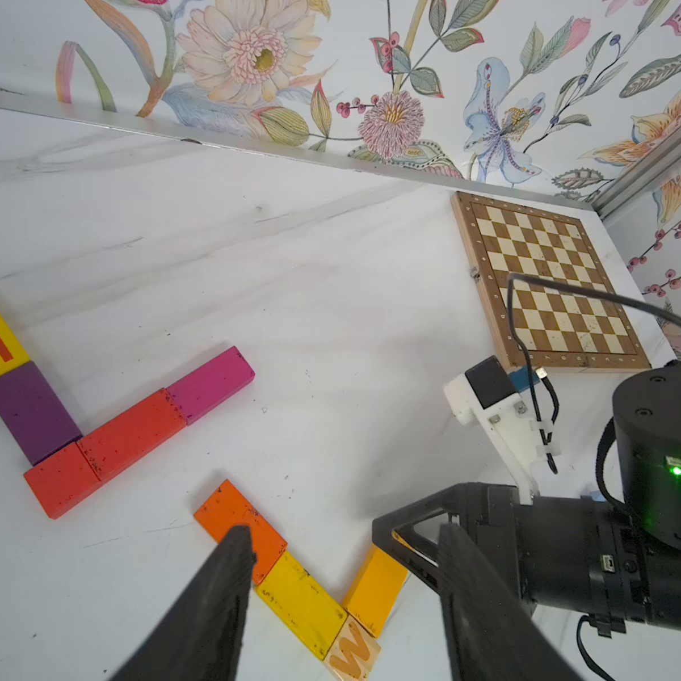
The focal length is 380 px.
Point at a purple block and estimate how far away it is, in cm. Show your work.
Position in the image: (20, 393)
Edges: (7, 372), (57, 450)
Size in the image = √((57 − 7)² + (450 − 372)²) = 93 px
Actual size ≈ 5.9 cm
Depth = focal length × actual size / size in the image = 380 × 5.9 / 93 = 24.1 cm
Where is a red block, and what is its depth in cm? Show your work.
Position in the image: (144, 427)
Edges: (119, 414), (145, 454)
Size in the image = √((145 − 119)² + (454 − 414)²) = 48 px
Actual size ≈ 3.0 cm
Depth = focal length × actual size / size in the image = 380 × 3.0 / 48 = 23.8 cm
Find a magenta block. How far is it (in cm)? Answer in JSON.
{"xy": [198, 393], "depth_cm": 28.2}
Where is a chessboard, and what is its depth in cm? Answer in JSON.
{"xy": [576, 332], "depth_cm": 47.6}
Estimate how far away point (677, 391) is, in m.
0.174
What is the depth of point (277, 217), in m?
0.402
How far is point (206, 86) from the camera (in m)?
0.411
